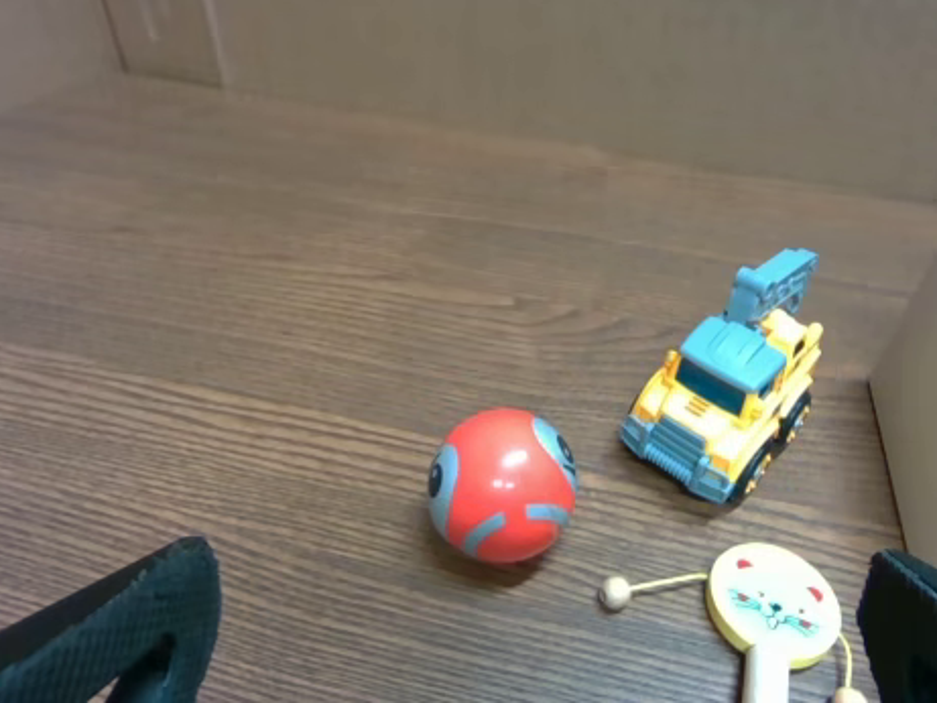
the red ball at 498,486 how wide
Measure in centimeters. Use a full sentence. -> To grasp the red ball at 498,486, the gripper must open about 5.4 centimeters.
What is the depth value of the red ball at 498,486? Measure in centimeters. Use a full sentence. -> From the lens, the red ball at 498,486 is about 23.5 centimeters away.
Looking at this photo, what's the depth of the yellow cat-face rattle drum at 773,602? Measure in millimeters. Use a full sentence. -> Relative to the camera, the yellow cat-face rattle drum at 773,602 sits at a depth of 255 millimeters.
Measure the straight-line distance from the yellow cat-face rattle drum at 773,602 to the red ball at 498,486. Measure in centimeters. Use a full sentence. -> The distance from the yellow cat-face rattle drum at 773,602 to the red ball at 498,486 is 11.8 centimeters.
